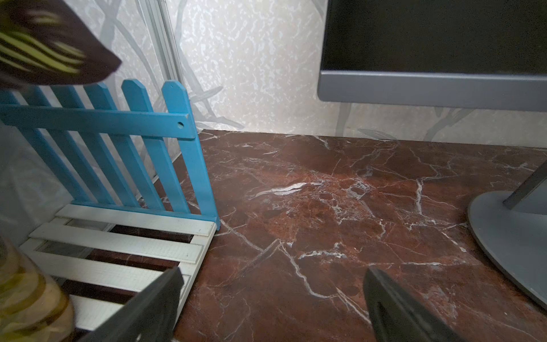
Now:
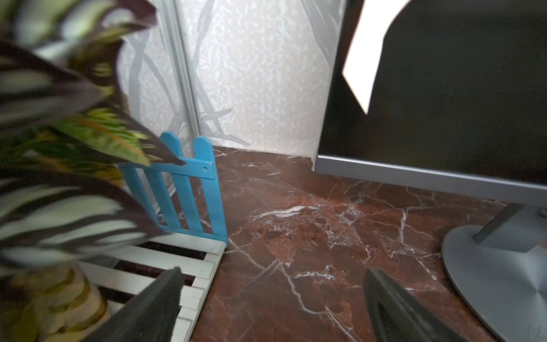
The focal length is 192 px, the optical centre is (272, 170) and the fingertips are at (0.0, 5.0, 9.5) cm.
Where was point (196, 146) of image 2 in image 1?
[167, 96]
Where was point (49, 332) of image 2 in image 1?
out of view
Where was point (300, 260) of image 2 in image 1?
[304, 238]
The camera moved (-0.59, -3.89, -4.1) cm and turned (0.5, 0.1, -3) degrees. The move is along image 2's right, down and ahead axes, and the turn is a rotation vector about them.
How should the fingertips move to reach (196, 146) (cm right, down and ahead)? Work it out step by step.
Same point in image 1: (167, 96)
Lens distortion: small
With the camera's turn undone = (167, 96) rotated by (-0.5, -0.1, 3) degrees = (171, 92)
Parallax in y = 92 - 146 = -54 px
Pixels from centre = 92 - 170 = -78 px
Depth = (focal length * move down - pixels from centre * move ahead) / parallax = (192 * (-3.89) - (-78) * (-4.1)) / (-54) = (-746.88 - 319.8) / (-54) = -1066.68 / (-54) = 19.8 cm
Right of the camera: about -7.8 cm
Down from the camera: about -2.3 cm
Offset = (right, down, depth) - fingertips = (-7.8, -2.3, 19.8) - (0.0, 5.0, 9.5) = (-7.8, -7.3, 10.3) cm
Between the fingers? no
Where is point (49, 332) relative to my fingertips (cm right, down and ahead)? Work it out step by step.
Same point in image 1: out of view, so can't triangulate
Estimated depth: about 16.4 cm
Right of the camera: about -19.1 cm
Down from the camera: about 13.0 cm
Offset = (right, down, depth) - fingertips = (-19.1, 13.0, 16.4) - (0.0, 5.0, 9.5) = (-19.1, 8.0, 6.9) cm
Between the fingers? no
